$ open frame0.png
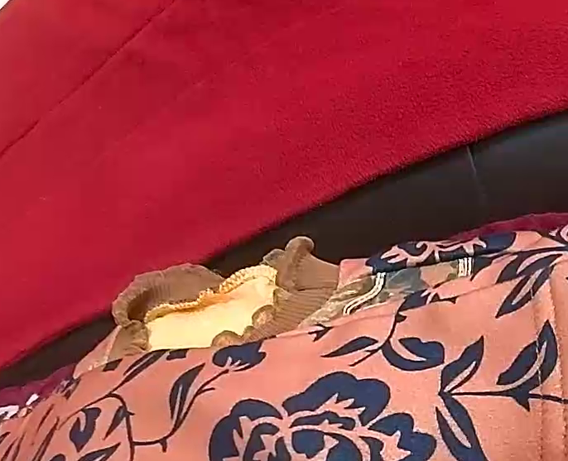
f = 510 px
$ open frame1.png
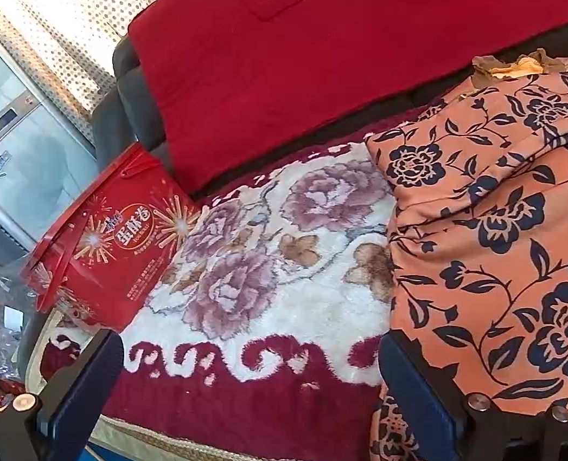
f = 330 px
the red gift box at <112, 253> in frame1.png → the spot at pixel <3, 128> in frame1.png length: 31.8 inches
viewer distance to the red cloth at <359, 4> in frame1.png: 18.4 inches
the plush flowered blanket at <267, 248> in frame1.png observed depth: 16.3 inches
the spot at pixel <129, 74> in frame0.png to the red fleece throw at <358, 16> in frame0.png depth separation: 4.4 inches
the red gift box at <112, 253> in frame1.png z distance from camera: 19.3 inches
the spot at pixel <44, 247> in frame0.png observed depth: 20.6 inches
